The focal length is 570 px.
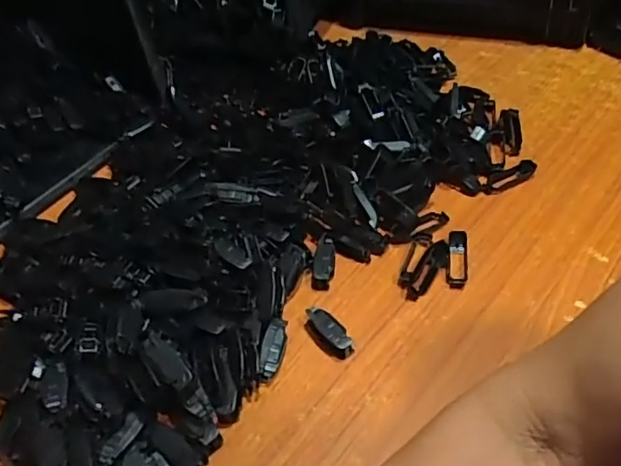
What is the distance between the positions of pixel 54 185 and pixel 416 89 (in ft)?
1.310

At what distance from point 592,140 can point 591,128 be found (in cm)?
2.1

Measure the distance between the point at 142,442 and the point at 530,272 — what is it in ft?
1.068

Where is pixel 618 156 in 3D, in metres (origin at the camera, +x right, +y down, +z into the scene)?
(0.305, -0.076, 0.547)

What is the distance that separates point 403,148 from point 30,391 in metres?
0.371

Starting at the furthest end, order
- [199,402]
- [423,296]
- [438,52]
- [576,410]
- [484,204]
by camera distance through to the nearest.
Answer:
[438,52]
[484,204]
[423,296]
[199,402]
[576,410]

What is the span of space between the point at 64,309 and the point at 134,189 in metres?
0.171

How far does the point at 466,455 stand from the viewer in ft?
0.887

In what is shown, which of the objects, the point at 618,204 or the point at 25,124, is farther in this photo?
the point at 25,124

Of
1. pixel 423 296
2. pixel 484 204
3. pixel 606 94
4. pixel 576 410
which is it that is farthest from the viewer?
pixel 606 94

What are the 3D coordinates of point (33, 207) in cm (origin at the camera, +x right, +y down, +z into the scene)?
(-28.1, -2.6, 60.4)

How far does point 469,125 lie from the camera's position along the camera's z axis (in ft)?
1.932

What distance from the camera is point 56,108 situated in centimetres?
67.4

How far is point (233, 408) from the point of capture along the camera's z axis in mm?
415

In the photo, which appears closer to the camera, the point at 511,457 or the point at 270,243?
the point at 511,457

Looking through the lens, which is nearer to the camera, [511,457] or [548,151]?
[511,457]

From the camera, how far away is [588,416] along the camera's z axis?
242 mm

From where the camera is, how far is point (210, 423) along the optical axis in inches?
16.01

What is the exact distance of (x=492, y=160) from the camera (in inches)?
22.35

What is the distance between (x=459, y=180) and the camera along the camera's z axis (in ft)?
1.798

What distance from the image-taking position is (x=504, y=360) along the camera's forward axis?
416 mm

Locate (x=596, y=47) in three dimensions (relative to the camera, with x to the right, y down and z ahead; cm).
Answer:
(34.9, -22.6, 67.5)

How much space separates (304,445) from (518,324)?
0.187m
